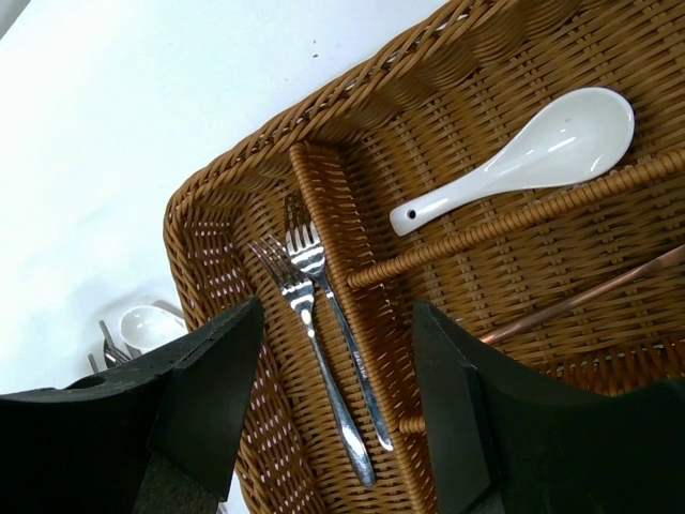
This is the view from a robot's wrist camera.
Q: With the picture turned half a revolution, where would the gripper lie relative to the ceramic spoon at pixel (579, 136), right or left?
A: right
Q: Splitting the picture with one vertical line so the metal utensil at pixel (295, 288) and the ceramic spoon at pixel (579, 136) land on different sides, which side gets the ceramic spoon at pixel (579, 136): left or right?
A: right
Q: If something moved straight from the lens to each object at the same pace, which trip, to the ceramic spoon at pixel (579, 136) or the metal utensil at pixel (295, 288), would be slower?
A: the metal utensil
Q: If I tell someone to run a cable straight from the camera to one object, which needs more cable, the ceramic spoon at pixel (579, 136) or the metal utensil at pixel (295, 288)?
A: the metal utensil
